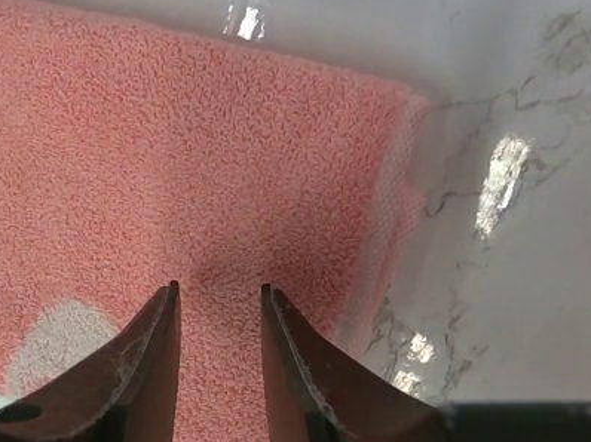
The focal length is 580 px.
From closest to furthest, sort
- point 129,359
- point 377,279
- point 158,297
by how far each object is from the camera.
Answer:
point 129,359, point 158,297, point 377,279

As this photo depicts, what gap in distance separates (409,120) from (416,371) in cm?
7.4

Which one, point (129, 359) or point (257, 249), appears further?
point (257, 249)

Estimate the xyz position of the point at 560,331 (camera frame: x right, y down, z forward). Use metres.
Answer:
(0.068, 0.029, 0.158)

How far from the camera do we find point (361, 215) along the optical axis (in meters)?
0.146

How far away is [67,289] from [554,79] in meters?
0.139

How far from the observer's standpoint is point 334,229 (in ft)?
0.482

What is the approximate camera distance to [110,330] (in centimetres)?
16.3

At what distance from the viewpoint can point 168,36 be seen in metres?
0.143

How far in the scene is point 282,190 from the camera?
0.147 metres

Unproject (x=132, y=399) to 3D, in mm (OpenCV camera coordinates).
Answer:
(-22, 24, 76)

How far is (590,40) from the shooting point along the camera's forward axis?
0.455ft

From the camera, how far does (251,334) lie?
15.7 centimetres

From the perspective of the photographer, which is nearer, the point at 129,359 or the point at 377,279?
the point at 129,359

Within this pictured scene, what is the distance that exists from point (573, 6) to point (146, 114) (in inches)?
4.07

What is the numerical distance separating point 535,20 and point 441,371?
0.309 feet

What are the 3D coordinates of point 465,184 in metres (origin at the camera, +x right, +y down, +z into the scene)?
(0.043, -0.009, 0.153)

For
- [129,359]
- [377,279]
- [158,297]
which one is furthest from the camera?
[377,279]

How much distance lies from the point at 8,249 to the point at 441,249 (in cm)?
12.4

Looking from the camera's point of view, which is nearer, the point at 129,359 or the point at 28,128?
the point at 129,359

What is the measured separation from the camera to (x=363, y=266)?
0.149 m

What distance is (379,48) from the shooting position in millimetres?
148

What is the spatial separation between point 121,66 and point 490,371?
129mm
